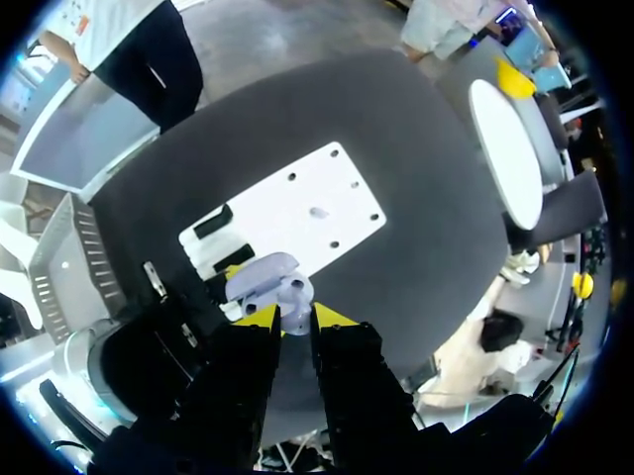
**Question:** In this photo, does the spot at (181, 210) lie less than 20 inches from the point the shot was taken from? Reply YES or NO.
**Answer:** YES

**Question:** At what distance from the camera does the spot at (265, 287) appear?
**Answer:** 4.4 inches

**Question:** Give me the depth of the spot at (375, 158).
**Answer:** 13.2 inches

